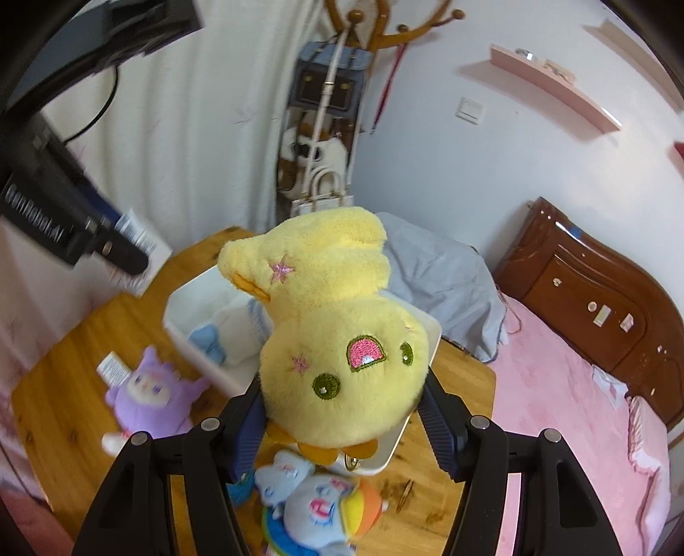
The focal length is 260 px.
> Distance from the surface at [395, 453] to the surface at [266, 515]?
about 7.1 inches
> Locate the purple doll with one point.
[145, 394]
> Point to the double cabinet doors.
not visible
